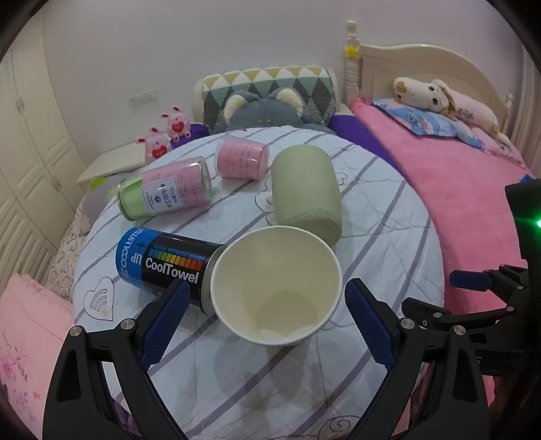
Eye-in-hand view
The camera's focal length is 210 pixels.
what depth is the spot at pixel (304, 189) at
Report lengths in cm. Round it. Answer: 19 cm
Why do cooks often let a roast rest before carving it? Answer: Resting helps the meat keep more of its juices when it is cut.
The spot at pixel (162, 260) from the spot at pixel (388, 243), distance in cm? Round it. Answer: 23 cm
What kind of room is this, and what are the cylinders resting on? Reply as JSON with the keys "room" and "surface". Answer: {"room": "bedroom", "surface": "round table with a striped cloth"}
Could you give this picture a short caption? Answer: Colourful cylinders and a robot gripper
Is the spot at pixel (388, 243) out past 30 cm from the camera? Answer: no
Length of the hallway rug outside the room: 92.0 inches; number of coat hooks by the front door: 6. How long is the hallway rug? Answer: 92.0 inches
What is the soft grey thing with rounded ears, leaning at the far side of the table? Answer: It looks like a plush animal or an animal-shaped cushion.
